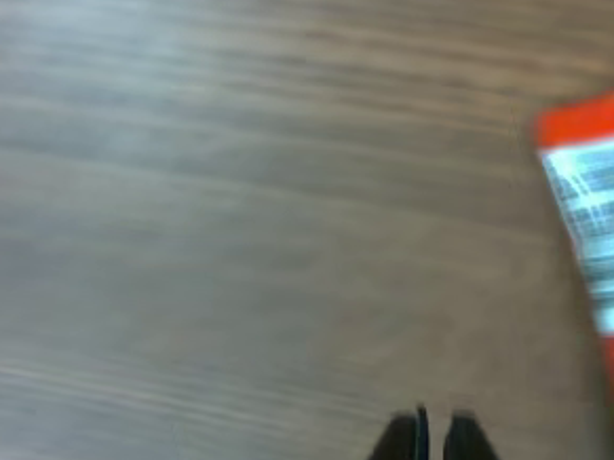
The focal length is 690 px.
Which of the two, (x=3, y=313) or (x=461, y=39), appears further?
(x=3, y=313)

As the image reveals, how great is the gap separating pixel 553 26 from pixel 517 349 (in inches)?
2.36

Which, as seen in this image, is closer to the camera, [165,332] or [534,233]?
[534,233]

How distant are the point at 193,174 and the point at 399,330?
51mm

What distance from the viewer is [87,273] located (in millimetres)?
150

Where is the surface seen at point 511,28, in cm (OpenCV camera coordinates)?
(3.7, -3.6, 11.8)

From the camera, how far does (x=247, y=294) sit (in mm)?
140

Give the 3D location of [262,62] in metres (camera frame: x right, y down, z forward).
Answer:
(-0.008, -0.032, 0.133)

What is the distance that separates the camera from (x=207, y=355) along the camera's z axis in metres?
0.145

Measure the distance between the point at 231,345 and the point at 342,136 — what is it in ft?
0.156

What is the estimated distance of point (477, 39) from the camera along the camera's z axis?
120 millimetres

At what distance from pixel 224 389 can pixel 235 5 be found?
0.076 meters

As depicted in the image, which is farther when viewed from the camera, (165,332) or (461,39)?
(165,332)

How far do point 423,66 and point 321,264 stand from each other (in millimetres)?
42

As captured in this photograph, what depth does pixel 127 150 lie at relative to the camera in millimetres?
144

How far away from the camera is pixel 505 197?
0.401ft

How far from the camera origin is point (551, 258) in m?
0.121

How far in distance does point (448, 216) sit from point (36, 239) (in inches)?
3.35

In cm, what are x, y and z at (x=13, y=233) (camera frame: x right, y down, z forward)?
(-5.9, 0.0, 15.4)

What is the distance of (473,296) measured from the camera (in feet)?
0.415

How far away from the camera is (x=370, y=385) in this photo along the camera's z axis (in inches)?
5.32
